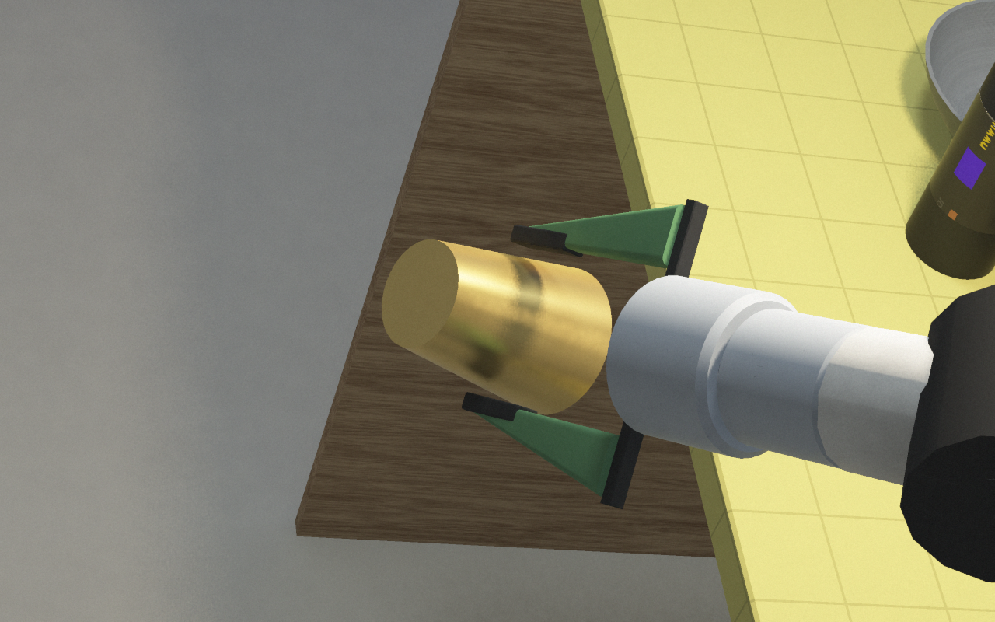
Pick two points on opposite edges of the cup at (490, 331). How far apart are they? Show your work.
Actual size ≈ 6.1 cm
Edges: (470, 381), (522, 257)
Size in pixels = √((522 - 470)² + (381 - 257)²) = 134 px
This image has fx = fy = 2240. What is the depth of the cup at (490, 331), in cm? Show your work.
Depth = focal length · actual size / size in pixels = 2240 · 6.1 / 134 = 102.0 cm
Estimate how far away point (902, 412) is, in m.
0.813
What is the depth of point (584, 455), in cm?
95.1
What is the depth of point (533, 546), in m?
2.314
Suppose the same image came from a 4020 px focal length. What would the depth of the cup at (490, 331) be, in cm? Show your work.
Depth = focal length · actual size / size in pixels = 4020 · 6.1 / 134 = 183.0 cm
